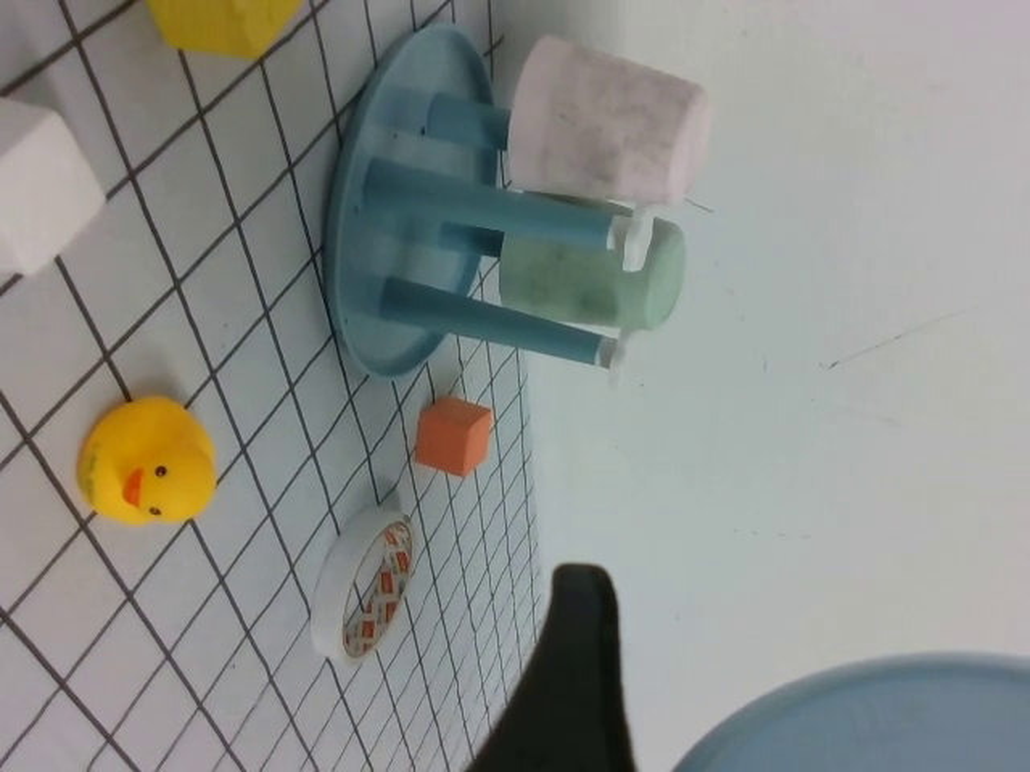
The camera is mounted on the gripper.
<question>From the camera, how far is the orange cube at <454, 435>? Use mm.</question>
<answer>620 mm</answer>
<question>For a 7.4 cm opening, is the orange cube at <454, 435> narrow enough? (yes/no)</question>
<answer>yes</answer>
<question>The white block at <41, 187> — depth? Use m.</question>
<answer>0.266 m</answer>
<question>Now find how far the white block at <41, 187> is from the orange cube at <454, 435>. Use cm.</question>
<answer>37.4 cm</answer>
